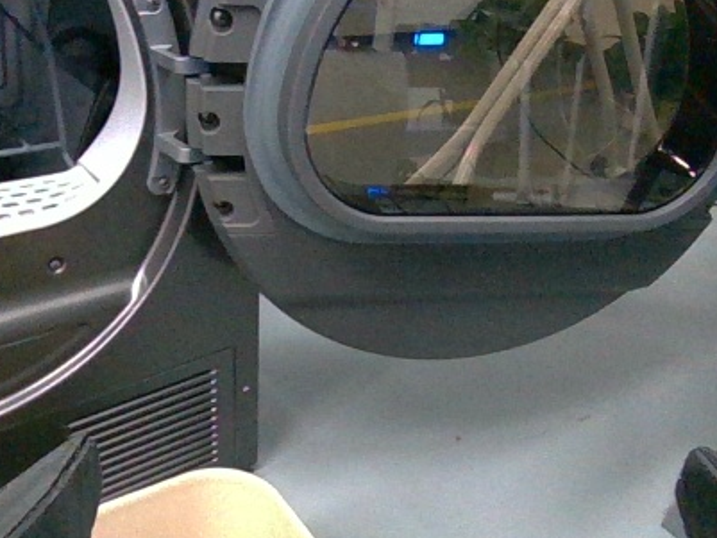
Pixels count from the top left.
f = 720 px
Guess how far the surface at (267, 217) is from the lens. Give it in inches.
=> I'd estimate 22 inches.
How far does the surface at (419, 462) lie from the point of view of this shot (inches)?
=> Its depth is about 34 inches.
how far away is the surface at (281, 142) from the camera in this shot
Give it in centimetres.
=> About 51 centimetres from the camera.
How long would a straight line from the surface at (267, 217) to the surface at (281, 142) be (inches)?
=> 3 inches or so.
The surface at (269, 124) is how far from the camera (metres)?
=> Estimated at 0.51 metres.
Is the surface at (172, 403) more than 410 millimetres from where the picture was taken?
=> yes
